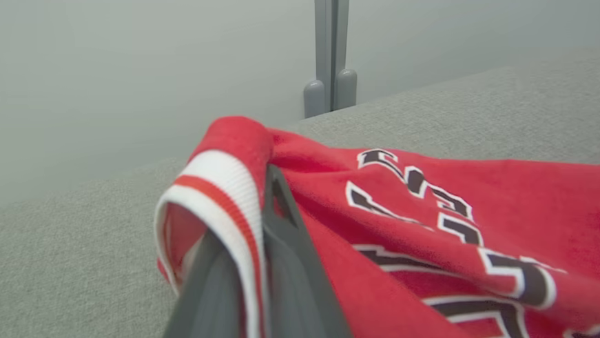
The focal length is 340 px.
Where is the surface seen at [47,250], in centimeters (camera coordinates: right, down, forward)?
(-17.9, 5.9, 22.3)

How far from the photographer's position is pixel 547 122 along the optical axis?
0.951 ft

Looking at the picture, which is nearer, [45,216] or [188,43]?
[45,216]

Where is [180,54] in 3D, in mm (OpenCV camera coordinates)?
(-179, -171, 485)

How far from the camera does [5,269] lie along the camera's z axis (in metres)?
0.213

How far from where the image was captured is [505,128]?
0.286 meters

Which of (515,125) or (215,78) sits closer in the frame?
(515,125)

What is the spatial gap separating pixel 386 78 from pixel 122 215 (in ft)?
1.836

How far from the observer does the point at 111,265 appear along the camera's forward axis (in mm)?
209

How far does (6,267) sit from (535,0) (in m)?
0.875

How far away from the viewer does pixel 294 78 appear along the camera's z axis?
58.0 cm

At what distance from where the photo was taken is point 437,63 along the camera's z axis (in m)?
0.680

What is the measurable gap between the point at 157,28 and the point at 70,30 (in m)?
0.114

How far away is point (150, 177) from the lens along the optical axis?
0.278 m

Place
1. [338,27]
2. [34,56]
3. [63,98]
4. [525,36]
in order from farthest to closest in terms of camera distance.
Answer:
[525,36], [338,27], [63,98], [34,56]

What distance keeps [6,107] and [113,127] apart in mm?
150

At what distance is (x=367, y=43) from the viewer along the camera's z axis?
1.967 ft

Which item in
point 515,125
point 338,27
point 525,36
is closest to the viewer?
point 515,125

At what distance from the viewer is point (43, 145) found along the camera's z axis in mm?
500

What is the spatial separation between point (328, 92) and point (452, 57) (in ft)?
0.856

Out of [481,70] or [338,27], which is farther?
[481,70]

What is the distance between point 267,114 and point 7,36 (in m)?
0.397

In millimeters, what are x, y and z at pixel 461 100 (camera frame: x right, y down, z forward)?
(151, -65, 331)
